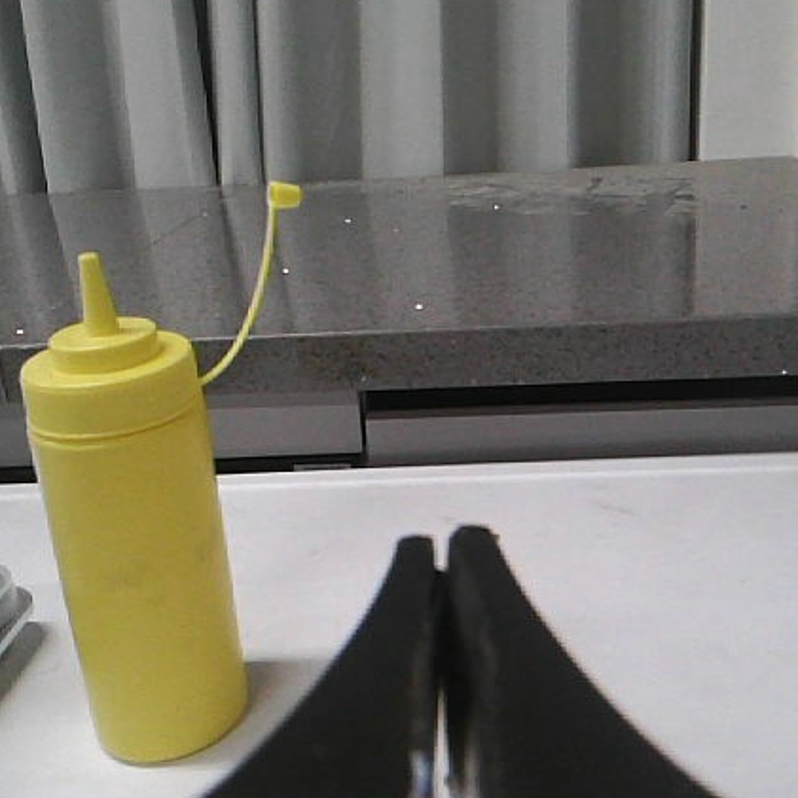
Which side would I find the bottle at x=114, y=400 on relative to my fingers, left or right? left
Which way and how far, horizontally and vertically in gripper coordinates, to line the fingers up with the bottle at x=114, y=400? 11.9 cm to the left / 6.2 cm down
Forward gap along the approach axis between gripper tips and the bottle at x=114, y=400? 20.0 cm
